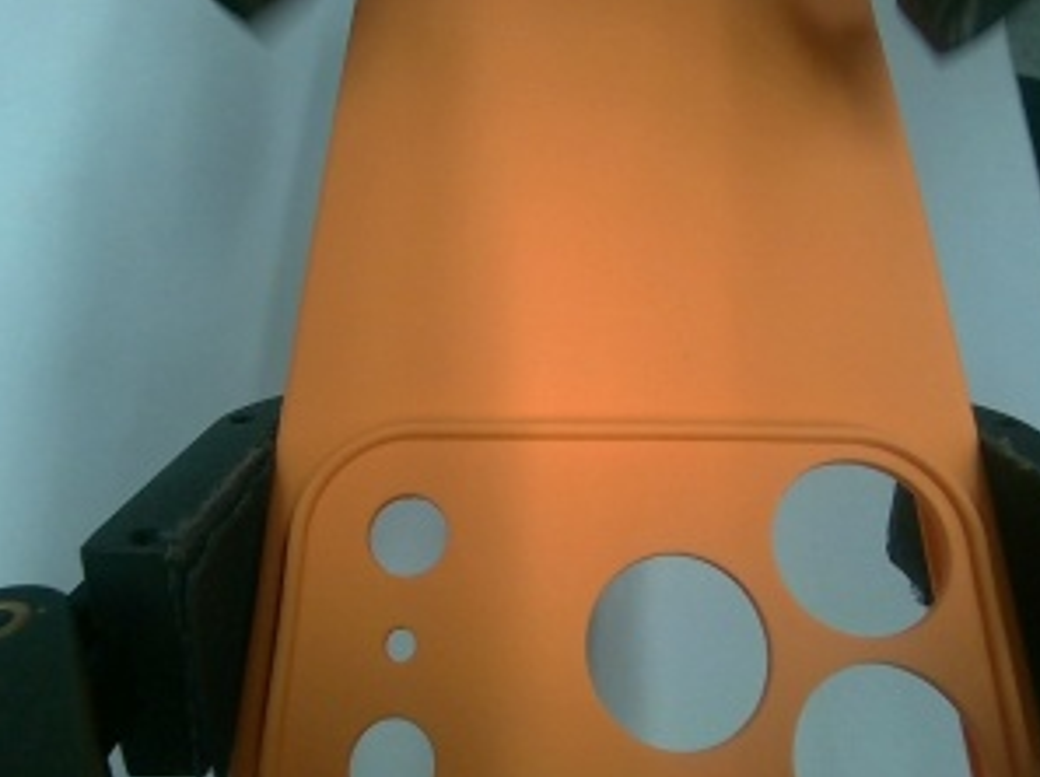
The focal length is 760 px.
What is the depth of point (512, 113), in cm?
8.9
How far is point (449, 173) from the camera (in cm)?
8.6
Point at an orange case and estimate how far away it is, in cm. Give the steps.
Location: (628, 327)
Edge pixels: (287, 385), (959, 388)
Apparent size = √((959 − 287)² + (388 − 385)²) = 672 px
Real size ≈ 6.7 cm
Distance from the camera = focal length × real size ÷ apparent size = 760 × 6.7 ÷ 672 = 7.6 cm
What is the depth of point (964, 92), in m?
0.213
